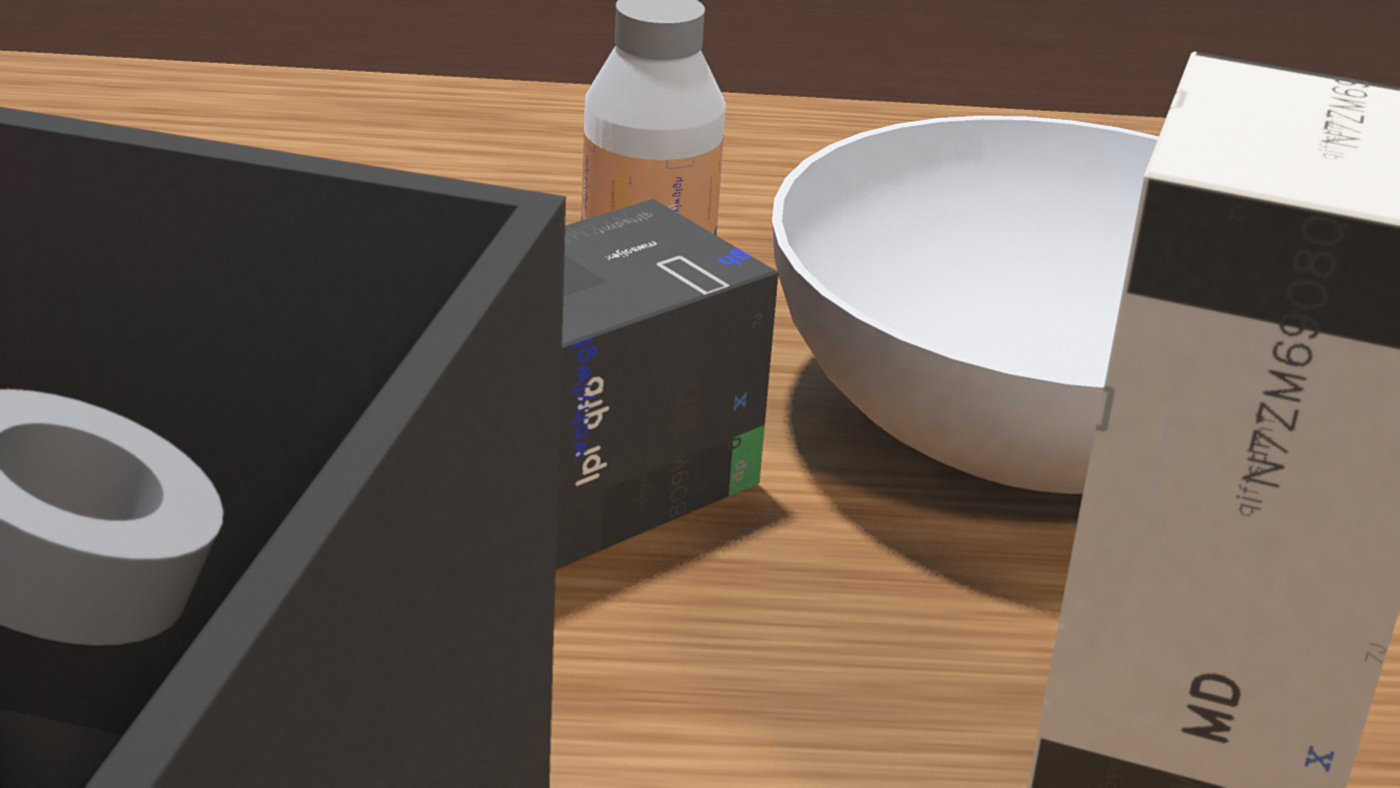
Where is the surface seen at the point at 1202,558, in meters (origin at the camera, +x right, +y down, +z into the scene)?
(0.101, 0.033, 0.400)

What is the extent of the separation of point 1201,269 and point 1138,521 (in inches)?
2.27

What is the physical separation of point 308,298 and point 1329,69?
2.49m

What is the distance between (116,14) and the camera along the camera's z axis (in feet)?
8.55

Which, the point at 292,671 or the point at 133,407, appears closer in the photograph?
the point at 292,671

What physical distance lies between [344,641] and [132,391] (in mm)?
156

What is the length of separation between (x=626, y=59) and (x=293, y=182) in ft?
0.90

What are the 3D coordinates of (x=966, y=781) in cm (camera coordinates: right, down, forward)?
(6.9, 10.1, 51.8)

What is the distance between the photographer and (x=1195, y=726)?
420 mm

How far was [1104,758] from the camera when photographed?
1.417 ft

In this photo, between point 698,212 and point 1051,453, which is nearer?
point 1051,453

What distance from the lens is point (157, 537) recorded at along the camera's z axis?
360 millimetres

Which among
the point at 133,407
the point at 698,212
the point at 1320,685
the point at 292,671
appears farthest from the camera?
the point at 698,212

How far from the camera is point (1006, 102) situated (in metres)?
2.53

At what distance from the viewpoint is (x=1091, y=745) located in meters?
0.43

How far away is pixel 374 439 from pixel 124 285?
136 mm

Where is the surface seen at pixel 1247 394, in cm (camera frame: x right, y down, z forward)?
(10.4, 0.0, 38.0)

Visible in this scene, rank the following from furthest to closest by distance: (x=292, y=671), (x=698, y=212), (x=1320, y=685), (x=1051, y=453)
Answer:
(x=698, y=212)
(x=1051, y=453)
(x=1320, y=685)
(x=292, y=671)

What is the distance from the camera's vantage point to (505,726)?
17.24 inches

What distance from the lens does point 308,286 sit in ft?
1.40

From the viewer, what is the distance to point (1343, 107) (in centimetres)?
39.9

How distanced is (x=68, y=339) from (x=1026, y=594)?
0.29 meters
